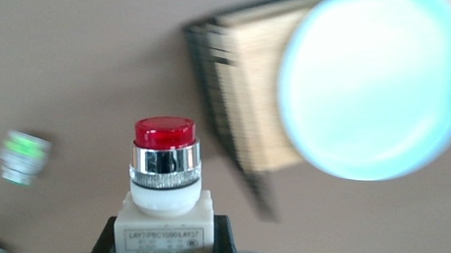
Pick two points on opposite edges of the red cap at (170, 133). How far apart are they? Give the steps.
Real size ≈ 2.3 cm
Edges: (136, 133), (194, 133)
Size in the image = 194 - 136 = 58 px
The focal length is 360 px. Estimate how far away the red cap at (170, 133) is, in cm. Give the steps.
Distance from the camera = focal length × real size / size in the image = 360 × 2.3 / 58 = 14.3 cm
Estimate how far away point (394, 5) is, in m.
0.322
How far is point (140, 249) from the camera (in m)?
0.141
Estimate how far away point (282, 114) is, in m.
0.332
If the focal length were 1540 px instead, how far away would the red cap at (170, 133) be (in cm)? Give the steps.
Distance from the camera = focal length × real size / size in the image = 1540 × 2.3 / 58 = 61.1 cm
